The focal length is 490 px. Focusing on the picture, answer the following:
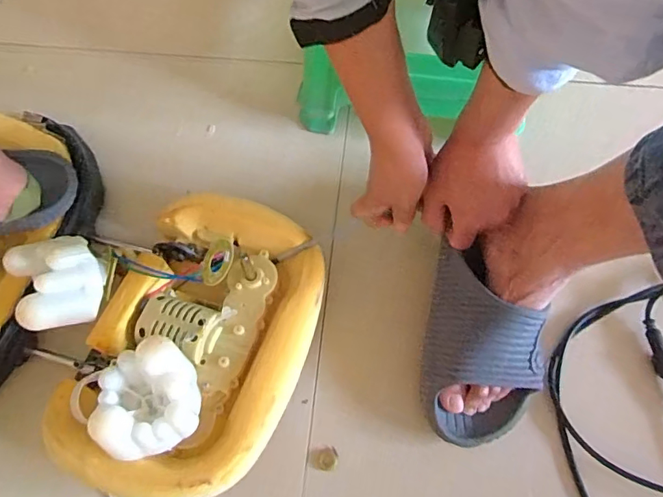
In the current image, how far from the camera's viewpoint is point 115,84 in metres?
0.695

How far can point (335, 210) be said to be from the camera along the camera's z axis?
587 millimetres

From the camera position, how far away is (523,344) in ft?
1.484

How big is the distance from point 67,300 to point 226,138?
286mm

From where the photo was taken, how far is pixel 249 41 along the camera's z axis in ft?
2.384

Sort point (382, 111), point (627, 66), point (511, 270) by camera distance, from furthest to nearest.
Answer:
1. point (511, 270)
2. point (382, 111)
3. point (627, 66)

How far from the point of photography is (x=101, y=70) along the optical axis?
0.718m

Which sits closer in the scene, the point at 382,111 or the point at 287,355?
the point at 382,111

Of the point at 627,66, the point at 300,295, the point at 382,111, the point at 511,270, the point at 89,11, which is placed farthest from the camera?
the point at 89,11

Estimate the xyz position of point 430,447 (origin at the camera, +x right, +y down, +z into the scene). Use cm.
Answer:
(10.0, 20.0, 49.7)

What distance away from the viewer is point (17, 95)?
27.04 inches

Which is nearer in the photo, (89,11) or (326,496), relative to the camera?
(326,496)

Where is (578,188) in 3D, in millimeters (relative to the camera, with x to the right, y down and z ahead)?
(198, -48, 395)

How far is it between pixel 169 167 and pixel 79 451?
0.339 m

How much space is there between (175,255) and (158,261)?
0.099 ft

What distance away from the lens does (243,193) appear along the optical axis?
2.003ft

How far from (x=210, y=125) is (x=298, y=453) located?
414 millimetres

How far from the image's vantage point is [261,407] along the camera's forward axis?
433 millimetres

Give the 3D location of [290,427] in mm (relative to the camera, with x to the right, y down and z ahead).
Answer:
(-41, 179, 494)

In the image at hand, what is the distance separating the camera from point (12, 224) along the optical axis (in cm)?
50.3

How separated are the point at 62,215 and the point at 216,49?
0.361 m

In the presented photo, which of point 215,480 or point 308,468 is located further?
point 308,468

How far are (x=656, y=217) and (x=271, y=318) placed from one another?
335mm
